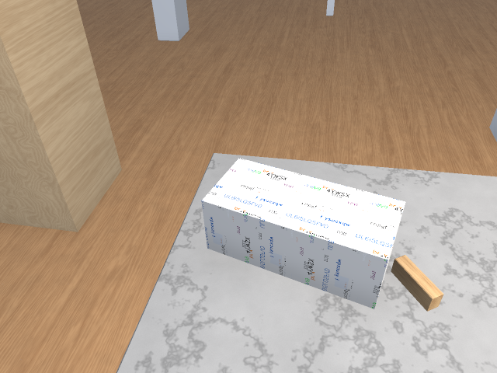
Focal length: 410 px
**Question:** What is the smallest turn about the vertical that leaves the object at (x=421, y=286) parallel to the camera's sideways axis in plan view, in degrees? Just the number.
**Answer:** 67

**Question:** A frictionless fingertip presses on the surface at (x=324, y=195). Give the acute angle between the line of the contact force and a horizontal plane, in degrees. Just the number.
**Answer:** 90

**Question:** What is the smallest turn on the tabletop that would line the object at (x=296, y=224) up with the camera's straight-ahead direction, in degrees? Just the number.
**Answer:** 63

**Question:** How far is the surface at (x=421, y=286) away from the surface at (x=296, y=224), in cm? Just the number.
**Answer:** 14

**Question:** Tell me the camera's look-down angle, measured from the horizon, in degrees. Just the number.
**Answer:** 39

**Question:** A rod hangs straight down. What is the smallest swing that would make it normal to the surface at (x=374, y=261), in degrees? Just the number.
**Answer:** 90

